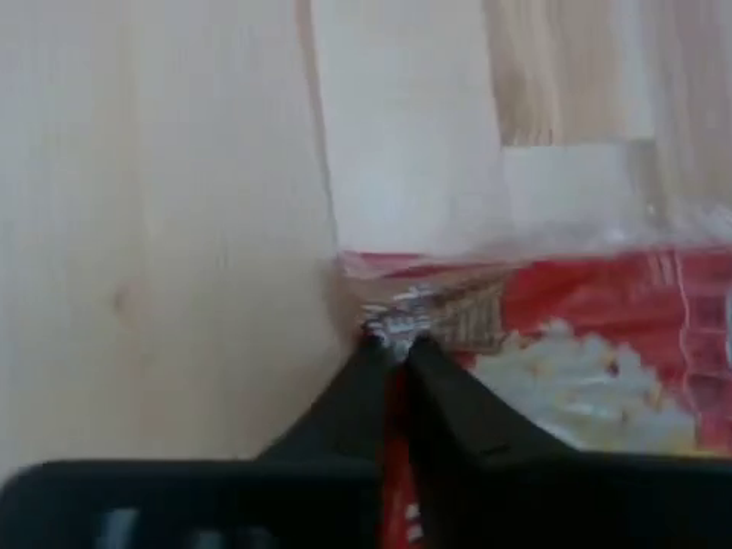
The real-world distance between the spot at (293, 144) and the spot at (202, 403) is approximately 63 mm.
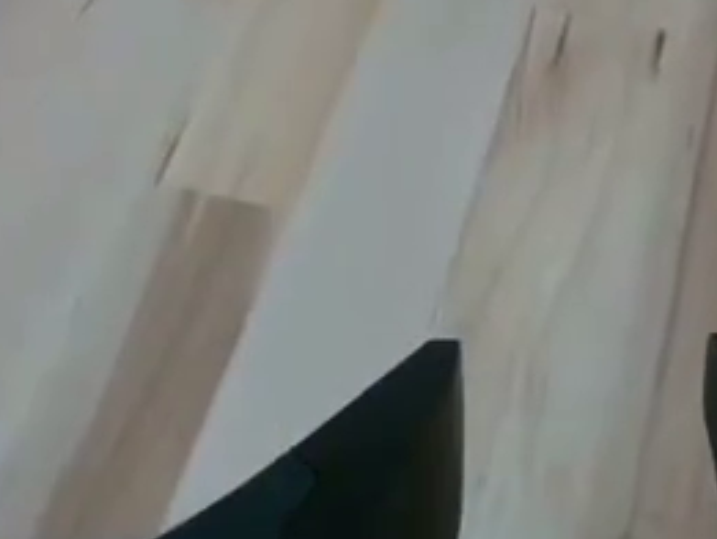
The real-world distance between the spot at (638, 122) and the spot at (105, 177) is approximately 142 mm.
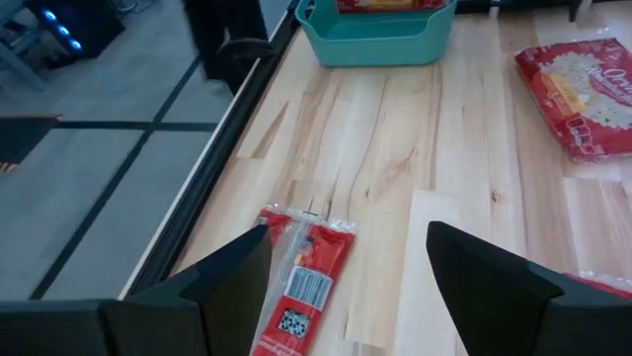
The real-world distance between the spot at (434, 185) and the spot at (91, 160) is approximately 2218 mm.
